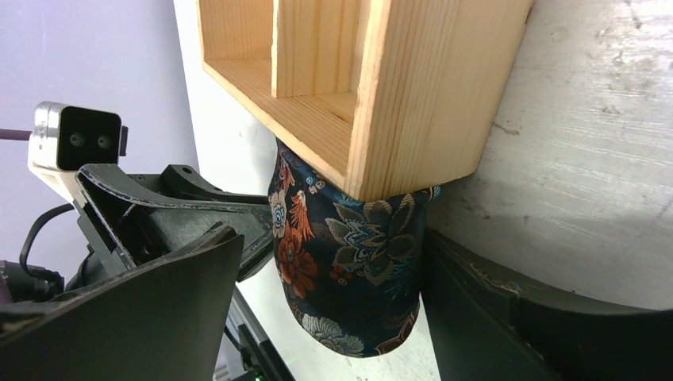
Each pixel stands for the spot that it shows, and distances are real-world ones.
- Euclidean point <444, 22>–point <481, 71>: 2 cm
- point <481, 71> depth estimate: 10 cm
- distance camera to point <412, 85>: 9 cm
- point <444, 22> depth from viewpoint: 8 cm
- point-to-point distance point <644, 30>–point <412, 85>: 5 cm
- sensor-to-point <644, 30> distance: 8 cm
